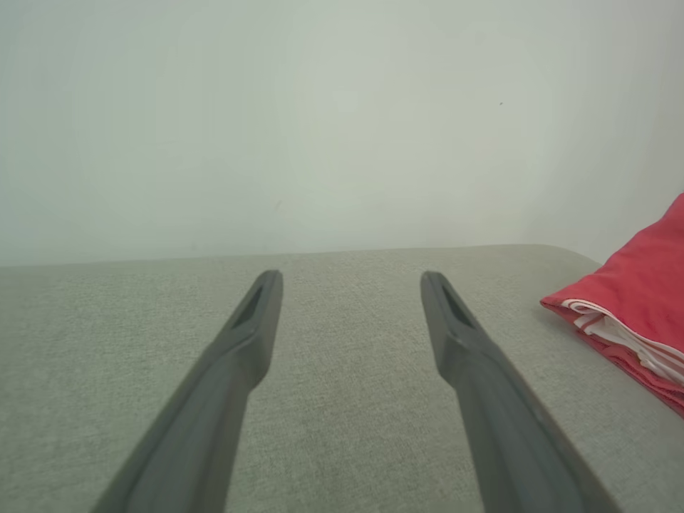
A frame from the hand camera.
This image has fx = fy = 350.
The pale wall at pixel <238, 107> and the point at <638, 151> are 0.973 metres apart.
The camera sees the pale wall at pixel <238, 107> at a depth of 0.466 metres.
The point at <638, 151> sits 0.861 metres from the camera.
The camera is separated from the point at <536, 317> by 0.324 metres.
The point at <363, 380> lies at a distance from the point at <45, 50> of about 0.474 metres.
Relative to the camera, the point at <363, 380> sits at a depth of 0.216 metres.
